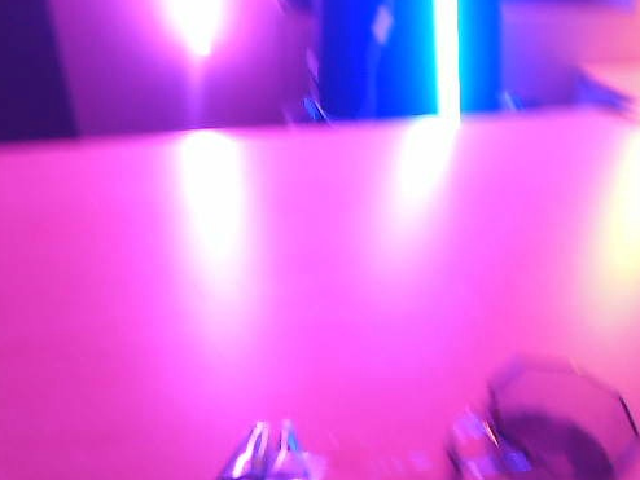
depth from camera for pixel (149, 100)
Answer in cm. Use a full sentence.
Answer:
The distance from the camera to pixel (149, 100) is 166.9 centimeters.
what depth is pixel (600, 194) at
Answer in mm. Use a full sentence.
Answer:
From the viewpoint of this photo, pixel (600, 194) is 780 millimeters away.
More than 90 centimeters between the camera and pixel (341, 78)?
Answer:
yes
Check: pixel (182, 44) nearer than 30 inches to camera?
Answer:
no
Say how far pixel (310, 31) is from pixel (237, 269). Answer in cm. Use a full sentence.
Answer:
Between pixel (310, 31) and pixel (237, 269), the distance is 107.4 centimeters.
